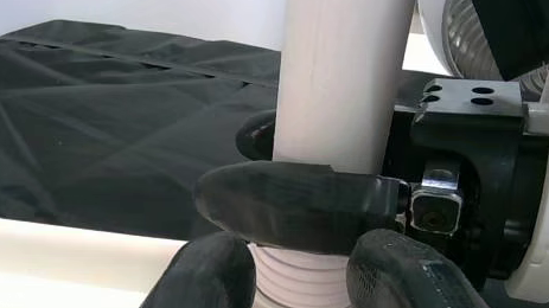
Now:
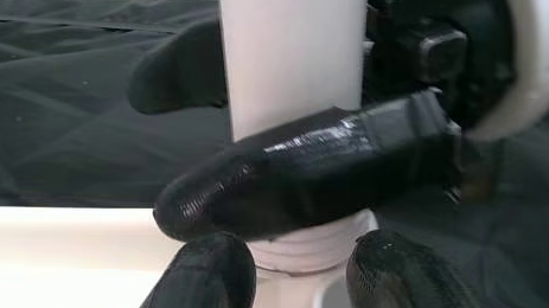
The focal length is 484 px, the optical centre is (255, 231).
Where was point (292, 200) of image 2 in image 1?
moved
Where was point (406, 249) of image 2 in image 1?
on the gripper
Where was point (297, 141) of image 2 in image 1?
moved
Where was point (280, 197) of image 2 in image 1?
moved
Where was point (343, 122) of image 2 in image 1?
moved
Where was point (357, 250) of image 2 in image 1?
on the gripper
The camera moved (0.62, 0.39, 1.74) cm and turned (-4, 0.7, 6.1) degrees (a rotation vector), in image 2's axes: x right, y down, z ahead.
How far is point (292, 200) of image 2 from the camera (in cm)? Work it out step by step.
In image 1: it moved, so can't triangulate
Depth: about 11.0 cm
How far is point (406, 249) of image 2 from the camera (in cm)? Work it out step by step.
In image 1: it moves with the camera, so can't triangulate
Depth: about 8.3 cm
